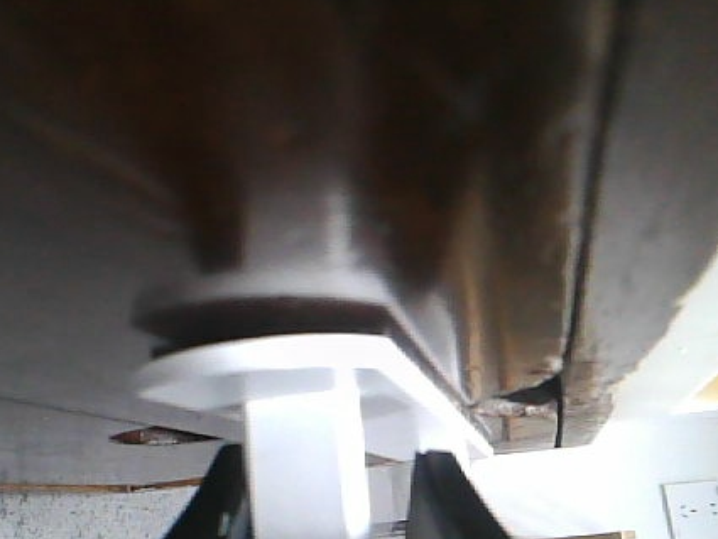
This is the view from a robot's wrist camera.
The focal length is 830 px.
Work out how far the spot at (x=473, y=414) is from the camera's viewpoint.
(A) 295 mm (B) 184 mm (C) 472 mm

(B)

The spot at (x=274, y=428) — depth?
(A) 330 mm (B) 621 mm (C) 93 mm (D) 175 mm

(C)

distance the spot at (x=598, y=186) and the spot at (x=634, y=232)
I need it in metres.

0.013 m.

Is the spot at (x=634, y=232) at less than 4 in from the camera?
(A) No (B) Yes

(B)

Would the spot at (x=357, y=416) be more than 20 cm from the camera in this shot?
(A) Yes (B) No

(B)

